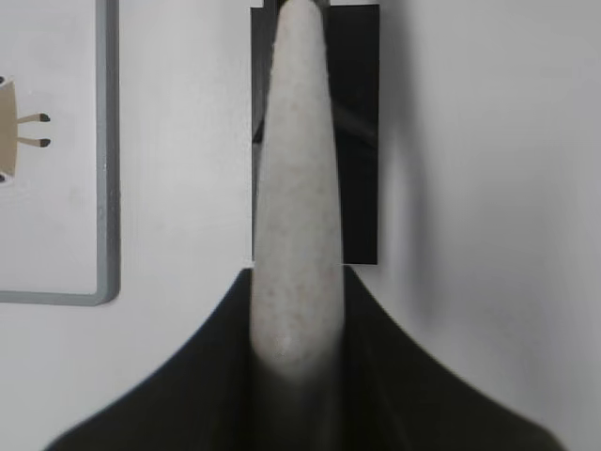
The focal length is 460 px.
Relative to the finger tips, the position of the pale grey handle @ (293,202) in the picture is higher.
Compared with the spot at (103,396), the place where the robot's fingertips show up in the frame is higher.
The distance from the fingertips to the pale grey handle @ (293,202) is 4 cm.
